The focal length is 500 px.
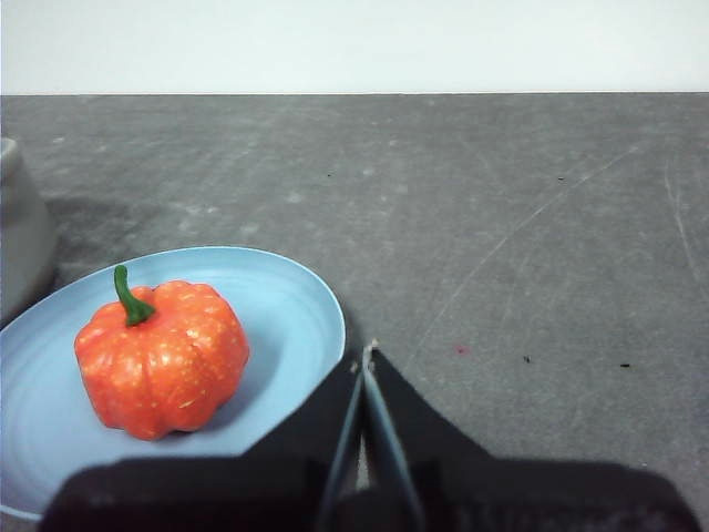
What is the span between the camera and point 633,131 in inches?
22.18

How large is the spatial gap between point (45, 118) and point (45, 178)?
0.814ft

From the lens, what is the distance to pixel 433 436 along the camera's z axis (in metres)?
0.085

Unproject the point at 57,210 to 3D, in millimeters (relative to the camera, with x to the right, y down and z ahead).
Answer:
(-288, -51, 473)

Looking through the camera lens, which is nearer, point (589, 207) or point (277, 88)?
point (589, 207)

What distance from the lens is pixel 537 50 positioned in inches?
26.73

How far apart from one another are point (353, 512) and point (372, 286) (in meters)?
0.266

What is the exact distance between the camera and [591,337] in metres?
0.299

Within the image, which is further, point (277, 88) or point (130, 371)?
point (277, 88)

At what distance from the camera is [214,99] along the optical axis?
0.753m

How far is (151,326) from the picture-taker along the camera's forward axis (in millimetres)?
242

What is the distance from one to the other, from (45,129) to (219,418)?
1.966ft

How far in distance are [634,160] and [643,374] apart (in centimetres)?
30.2

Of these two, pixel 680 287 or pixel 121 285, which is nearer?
pixel 121 285

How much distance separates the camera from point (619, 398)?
0.262 metres

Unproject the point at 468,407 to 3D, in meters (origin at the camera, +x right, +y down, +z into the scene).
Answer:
(0.055, 0.075, 0.262)

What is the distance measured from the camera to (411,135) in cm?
58.8
